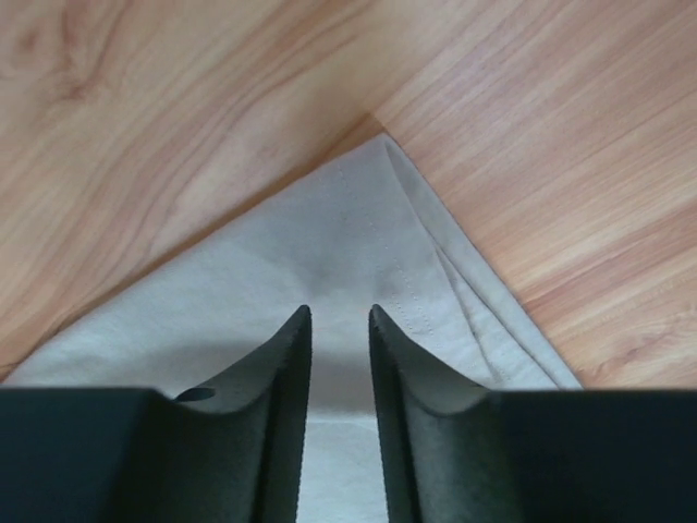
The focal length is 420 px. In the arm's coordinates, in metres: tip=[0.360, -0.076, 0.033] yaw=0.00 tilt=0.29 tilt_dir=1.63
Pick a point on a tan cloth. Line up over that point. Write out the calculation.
Tan cloth: pixel (359, 234)
Where the gripper would land: (341, 295)
Error right in the image ~ 0.007 m
Error up in the image ~ 0.027 m
Image right, in the arm's axes = (cos(yaw), sin(yaw)) = (cos(0.00), sin(0.00)) = (1.000, 0.000)
Image up, in the arm's axes = (-sin(yaw), cos(yaw)) = (0.000, 1.000)
Move = error right * image right + error up * image up = 0.007 * (1.000, 0.000) + 0.027 * (0.000, 1.000) = (0.007, 0.027) m
New position = tip + move = (0.360, -0.076) + (0.007, 0.027) = (0.367, -0.049) m
Distance to move = sqrt(0.007**2 + 0.027**2) = 0.028 m
Lined up to begin with (within 0.02 m)? 0.028 >= 0.02, so no
